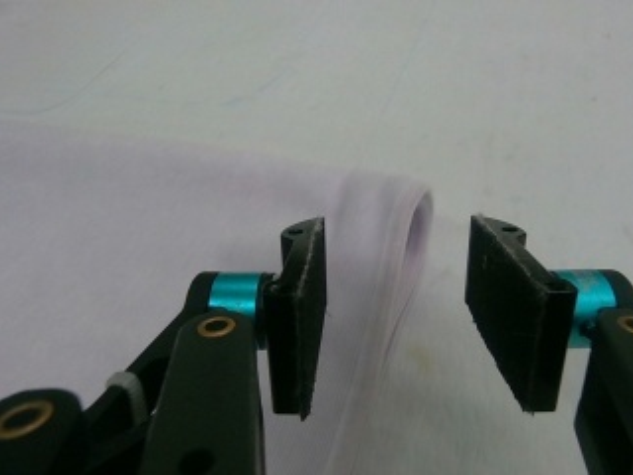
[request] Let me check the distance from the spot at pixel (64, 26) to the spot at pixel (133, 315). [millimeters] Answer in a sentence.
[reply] The segment joining the spot at pixel (64, 26) and the spot at pixel (133, 315) has a length of 305 millimeters.
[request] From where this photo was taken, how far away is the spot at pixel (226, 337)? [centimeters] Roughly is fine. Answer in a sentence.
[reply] The distance between the lens and the spot at pixel (226, 337) is 7 centimeters.
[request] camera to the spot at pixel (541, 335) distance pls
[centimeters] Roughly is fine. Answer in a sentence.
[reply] Looking through the camera, the spot at pixel (541, 335) is about 7 centimeters away.
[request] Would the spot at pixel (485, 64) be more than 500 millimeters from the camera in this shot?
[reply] No
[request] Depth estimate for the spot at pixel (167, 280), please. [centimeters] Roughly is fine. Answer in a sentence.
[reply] The distance between the lens and the spot at pixel (167, 280) is 18 centimeters.
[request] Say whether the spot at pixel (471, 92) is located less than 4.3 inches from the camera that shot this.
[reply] No
